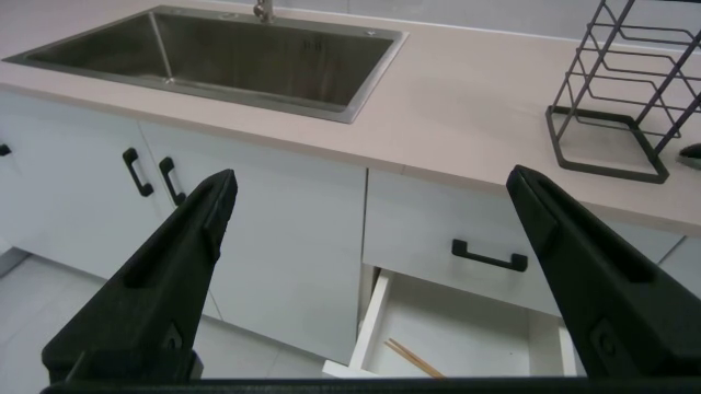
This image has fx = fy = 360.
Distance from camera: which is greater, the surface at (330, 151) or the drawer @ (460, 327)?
The drawer @ (460, 327) lies farther out.
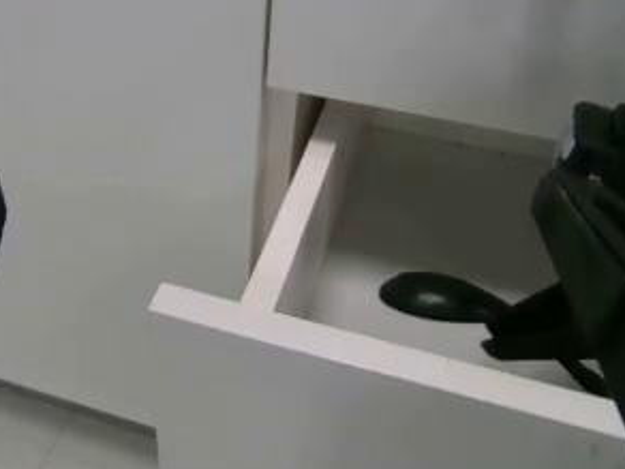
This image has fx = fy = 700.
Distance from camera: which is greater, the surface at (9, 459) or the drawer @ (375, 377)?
The surface at (9, 459) lies farther out.
